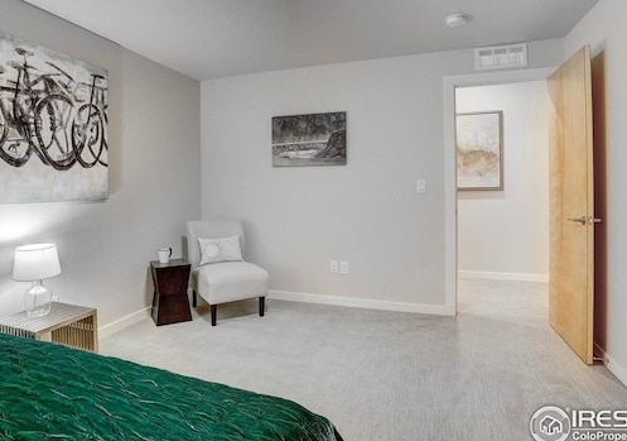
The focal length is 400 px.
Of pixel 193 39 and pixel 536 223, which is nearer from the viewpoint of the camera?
pixel 193 39

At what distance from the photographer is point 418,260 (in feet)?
12.7

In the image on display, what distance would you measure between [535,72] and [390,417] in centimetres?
303

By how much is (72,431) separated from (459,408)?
183 centimetres

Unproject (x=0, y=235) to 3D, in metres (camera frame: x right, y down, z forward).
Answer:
(-1.92, 0.09, 2.30)

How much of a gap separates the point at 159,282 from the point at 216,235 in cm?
80

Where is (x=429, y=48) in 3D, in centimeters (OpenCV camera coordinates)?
(102, -152, 356)

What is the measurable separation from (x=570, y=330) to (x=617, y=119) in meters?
1.47

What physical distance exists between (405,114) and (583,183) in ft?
5.19

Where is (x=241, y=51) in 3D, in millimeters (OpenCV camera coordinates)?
(-649, -1516, 3465)

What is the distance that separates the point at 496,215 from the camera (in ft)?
17.4

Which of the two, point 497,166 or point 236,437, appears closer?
point 236,437

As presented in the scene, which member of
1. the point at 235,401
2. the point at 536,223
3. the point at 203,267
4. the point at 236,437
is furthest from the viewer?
the point at 536,223

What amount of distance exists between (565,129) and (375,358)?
217cm

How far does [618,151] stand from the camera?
8.45 ft

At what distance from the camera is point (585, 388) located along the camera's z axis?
2446mm

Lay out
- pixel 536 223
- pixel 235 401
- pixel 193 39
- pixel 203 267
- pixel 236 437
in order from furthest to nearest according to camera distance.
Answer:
pixel 536 223
pixel 203 267
pixel 193 39
pixel 235 401
pixel 236 437

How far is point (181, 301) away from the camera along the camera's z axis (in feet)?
11.4

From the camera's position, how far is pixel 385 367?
2.68 meters

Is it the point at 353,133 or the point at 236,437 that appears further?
the point at 353,133

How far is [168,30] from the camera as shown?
2.92 meters

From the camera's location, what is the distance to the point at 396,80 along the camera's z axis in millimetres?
3805

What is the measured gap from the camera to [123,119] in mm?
3241
